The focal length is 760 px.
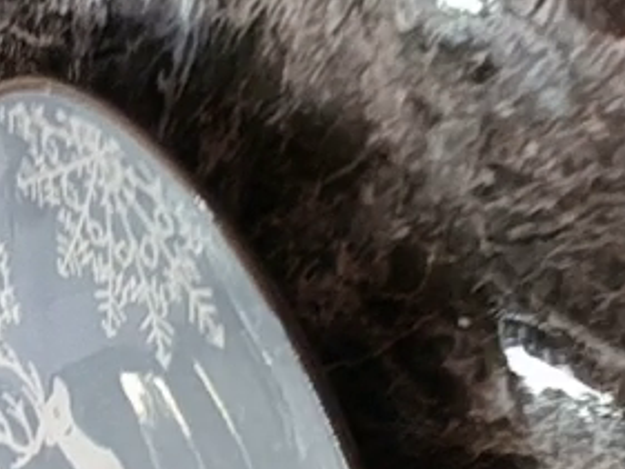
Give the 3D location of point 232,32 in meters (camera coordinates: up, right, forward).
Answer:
(0.040, -0.016, 0.149)

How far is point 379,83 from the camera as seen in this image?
0.127 meters

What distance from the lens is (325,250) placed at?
0.467 ft

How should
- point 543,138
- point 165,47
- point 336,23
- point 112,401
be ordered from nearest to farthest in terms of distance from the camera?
point 543,138 → point 336,23 → point 165,47 → point 112,401

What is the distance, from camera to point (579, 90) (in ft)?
0.336

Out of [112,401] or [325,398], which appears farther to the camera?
[112,401]

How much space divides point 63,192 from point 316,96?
0.256 feet

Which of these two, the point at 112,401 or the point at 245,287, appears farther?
the point at 112,401

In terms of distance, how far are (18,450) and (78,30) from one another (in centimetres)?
14.2

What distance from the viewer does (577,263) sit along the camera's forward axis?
0.355 ft

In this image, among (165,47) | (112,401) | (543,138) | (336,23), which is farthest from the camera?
(112,401)

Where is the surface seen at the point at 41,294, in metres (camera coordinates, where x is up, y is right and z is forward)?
(-0.018, -0.077, 0.208)

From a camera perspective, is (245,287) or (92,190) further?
(92,190)

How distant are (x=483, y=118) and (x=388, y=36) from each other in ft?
0.074

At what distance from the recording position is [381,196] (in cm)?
13.1

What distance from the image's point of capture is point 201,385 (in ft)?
0.528

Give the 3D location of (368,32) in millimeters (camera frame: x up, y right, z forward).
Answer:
(34, 9, 126)

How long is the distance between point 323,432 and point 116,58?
0.109m

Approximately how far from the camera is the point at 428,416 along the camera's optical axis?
133mm

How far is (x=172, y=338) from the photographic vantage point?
0.164 metres

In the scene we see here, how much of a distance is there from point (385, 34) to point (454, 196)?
3.0cm

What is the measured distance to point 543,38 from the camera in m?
0.105
